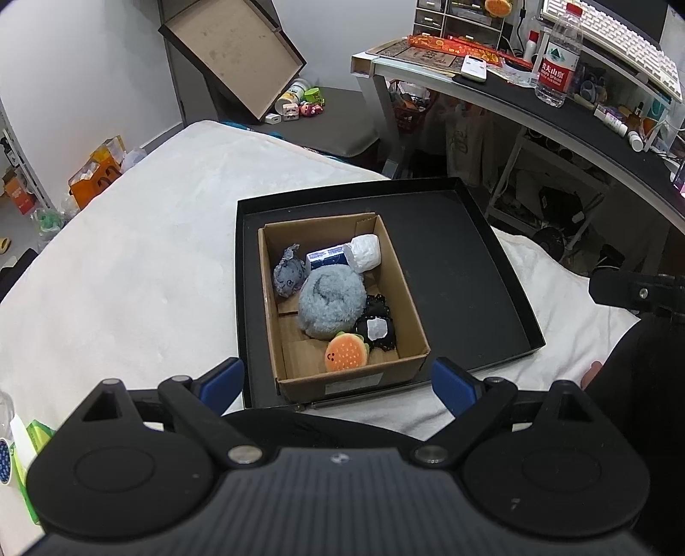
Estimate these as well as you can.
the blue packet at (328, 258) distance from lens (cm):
41.0
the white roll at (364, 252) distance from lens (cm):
38.9
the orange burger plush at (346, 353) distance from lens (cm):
35.0
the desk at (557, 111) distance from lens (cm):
40.1
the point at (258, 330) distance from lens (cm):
41.2
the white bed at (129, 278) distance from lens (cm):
45.7
